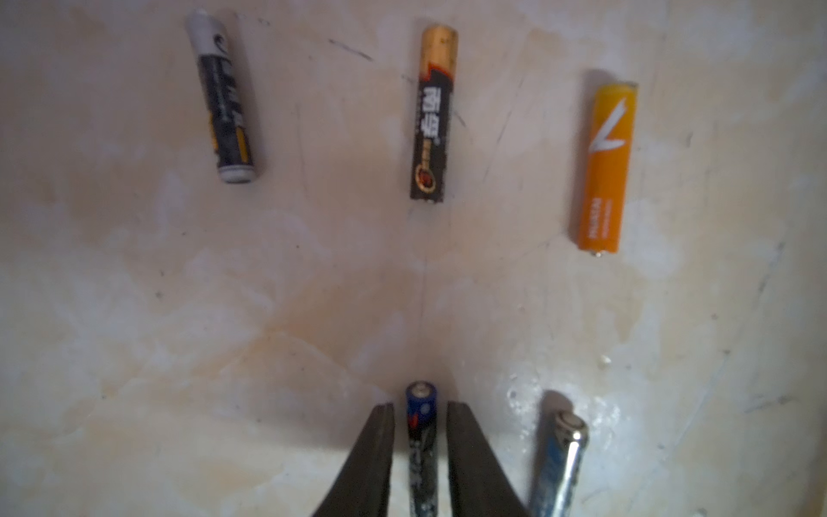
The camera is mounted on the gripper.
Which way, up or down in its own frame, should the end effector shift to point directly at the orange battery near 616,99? up
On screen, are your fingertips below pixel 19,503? no
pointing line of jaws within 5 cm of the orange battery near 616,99 no
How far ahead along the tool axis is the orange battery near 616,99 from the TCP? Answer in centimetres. 2.4
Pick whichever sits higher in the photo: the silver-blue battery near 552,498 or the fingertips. the fingertips
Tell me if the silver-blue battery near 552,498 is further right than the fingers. yes
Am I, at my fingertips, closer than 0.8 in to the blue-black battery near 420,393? yes
